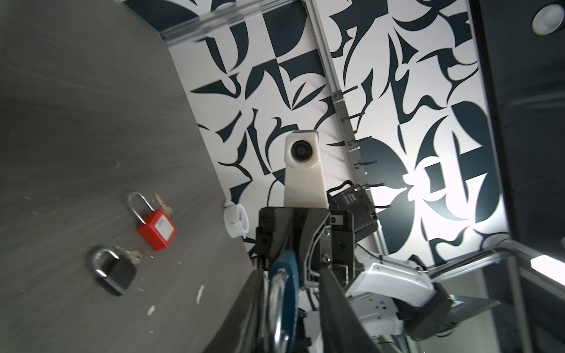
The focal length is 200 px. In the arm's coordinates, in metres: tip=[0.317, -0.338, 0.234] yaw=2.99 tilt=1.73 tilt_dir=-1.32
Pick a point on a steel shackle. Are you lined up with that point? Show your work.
Steel shackle: at (277, 303)
Where the gripper would land if lowered vertically: below the image
Error right in the image ≈ -0.004 m
Error up in the image ≈ -0.017 m (as if seen from straight overhead; perspective puts the point's pixel above the landing spot)
Image right, in the arm's axes = (cos(yaw), sin(yaw)) = (cos(2.99), sin(2.99)) = (-0.989, 0.151)
Image up, in the arm's axes = (-sin(yaw), cos(yaw)) = (-0.151, -0.989)
Move = error right × image right + error up × image up = -0.004 × (-0.989, 0.151) + (-0.017) × (-0.151, -0.989) = (0.007, 0.016) m
Goal = tip + move = (0.317, -0.338) + (0.007, 0.016) = (0.324, -0.322) m
Length of the move = √(0.007² + 0.016²) = 0.017 m
Lined up (within 0.02 m)? 0.017 < 0.02, so yes
